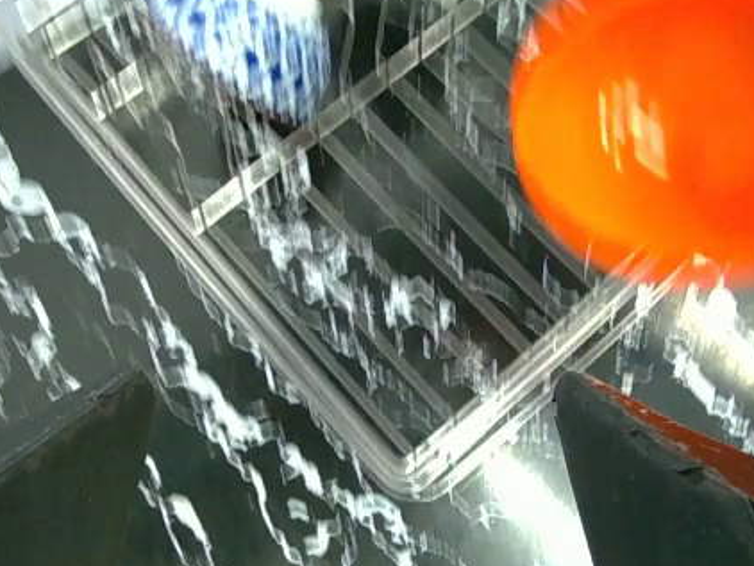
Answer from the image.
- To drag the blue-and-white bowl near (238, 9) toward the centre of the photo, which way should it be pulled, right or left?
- right
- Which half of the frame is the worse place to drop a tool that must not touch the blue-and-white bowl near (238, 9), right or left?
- left
